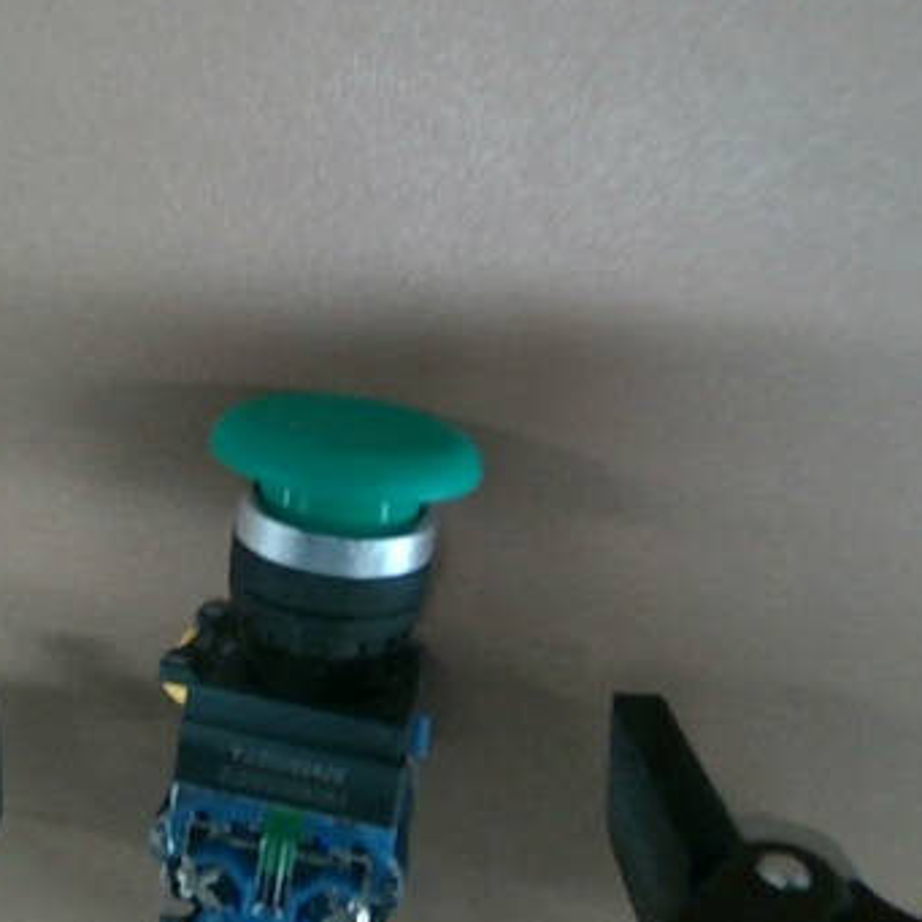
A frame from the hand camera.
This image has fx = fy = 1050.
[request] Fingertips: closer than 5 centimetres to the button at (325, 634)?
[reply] yep
